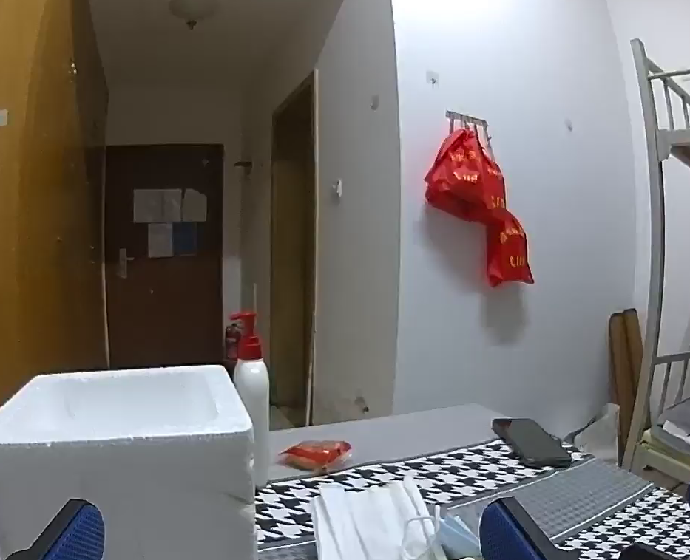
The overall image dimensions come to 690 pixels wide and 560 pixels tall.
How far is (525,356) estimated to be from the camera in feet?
6.049

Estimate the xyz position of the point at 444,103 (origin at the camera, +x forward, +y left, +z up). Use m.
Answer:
(1.626, -0.388, 0.682)

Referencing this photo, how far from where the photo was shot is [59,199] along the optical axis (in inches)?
69.20

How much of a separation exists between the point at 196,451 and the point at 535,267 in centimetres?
184.9

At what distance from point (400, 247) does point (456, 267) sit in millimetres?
248

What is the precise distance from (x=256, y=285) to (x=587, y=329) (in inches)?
91.24

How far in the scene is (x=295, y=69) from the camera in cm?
256.2

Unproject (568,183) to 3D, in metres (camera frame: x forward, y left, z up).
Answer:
(1.926, -1.042, 0.488)

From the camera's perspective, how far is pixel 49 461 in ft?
0.642

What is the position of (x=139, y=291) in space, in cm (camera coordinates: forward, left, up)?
(359.3, 172.9, -5.3)

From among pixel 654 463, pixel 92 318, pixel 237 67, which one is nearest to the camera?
pixel 654 463

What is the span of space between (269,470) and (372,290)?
1.272 m

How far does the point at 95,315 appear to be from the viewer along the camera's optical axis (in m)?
2.941

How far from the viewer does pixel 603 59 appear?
2067mm

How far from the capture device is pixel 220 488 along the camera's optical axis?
0.790ft

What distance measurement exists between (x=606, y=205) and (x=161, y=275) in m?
3.332

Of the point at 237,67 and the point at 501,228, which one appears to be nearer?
the point at 501,228

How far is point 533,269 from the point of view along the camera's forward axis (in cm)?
183.7

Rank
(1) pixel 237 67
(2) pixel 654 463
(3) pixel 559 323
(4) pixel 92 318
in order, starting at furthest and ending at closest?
(1) pixel 237 67 > (4) pixel 92 318 > (3) pixel 559 323 > (2) pixel 654 463

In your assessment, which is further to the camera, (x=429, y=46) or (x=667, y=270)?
(x=667, y=270)

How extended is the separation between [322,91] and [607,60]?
5.404 feet

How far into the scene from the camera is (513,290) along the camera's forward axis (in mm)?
1792

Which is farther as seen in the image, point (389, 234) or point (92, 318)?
point (92, 318)
